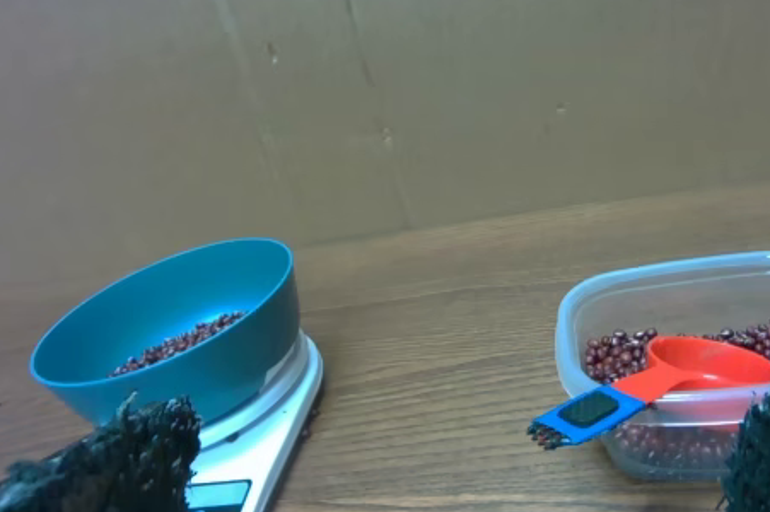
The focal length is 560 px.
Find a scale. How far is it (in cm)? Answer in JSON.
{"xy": [248, 442], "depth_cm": 34.8}
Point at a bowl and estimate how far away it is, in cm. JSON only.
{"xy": [229, 275], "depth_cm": 44.5}
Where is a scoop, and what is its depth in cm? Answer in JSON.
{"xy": [697, 364], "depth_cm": 28.2}
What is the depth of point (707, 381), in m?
0.26
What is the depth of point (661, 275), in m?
0.34
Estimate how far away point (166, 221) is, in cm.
70.0
